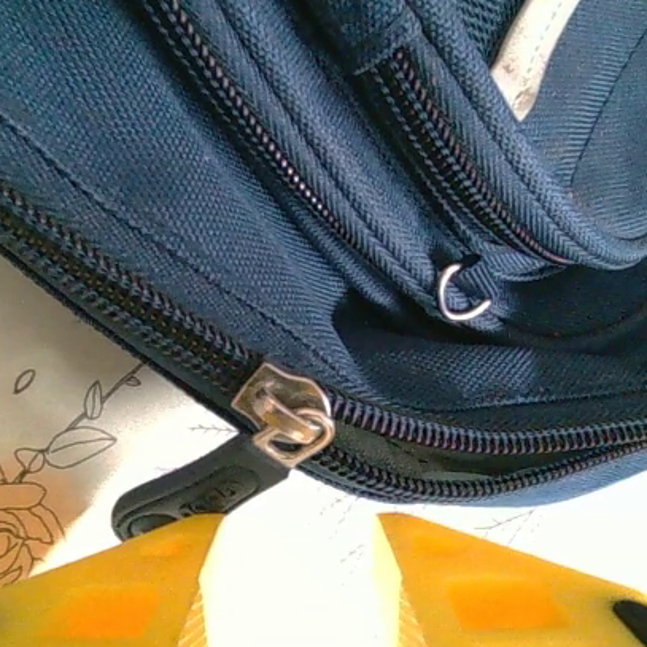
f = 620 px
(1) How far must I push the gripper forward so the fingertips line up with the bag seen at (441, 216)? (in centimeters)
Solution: About 2.8 centimeters.
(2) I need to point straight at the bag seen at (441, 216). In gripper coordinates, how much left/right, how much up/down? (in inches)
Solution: It's 0.9 inches to the right and 1.7 inches up.
